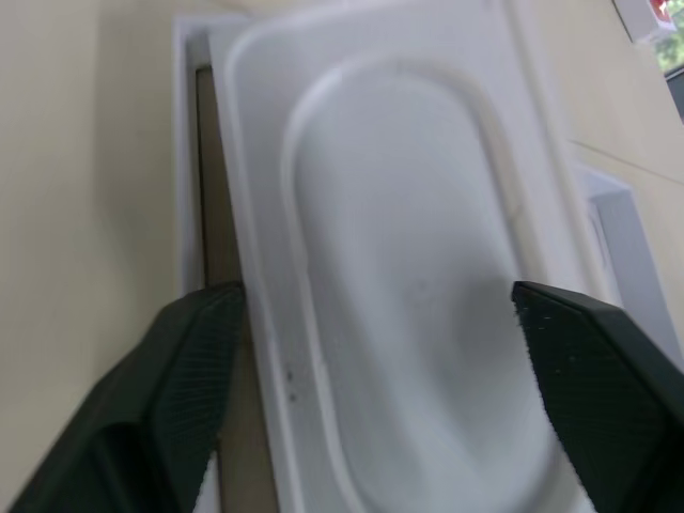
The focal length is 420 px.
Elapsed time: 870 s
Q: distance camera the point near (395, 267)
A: Its depth is about 10cm.
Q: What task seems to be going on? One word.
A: Grasping
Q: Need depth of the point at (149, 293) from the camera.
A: Around 10cm.
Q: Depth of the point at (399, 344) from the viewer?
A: The point at (399, 344) sits about 10cm away.
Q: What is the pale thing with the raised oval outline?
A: A light grey plastic-looking lid or tray
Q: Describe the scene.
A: Two dark gripper fingers reach in from the bottom corners, on either side of a pale grey, rounded-edged piece with a raised oval outline. The piece sits in or over a light-coloured box on a cream surface. A bit of greenery and something red show at the top right.
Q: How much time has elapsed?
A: 870 seconds have elapsed.
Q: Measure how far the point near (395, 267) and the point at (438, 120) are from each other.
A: Best guess: 4cm.
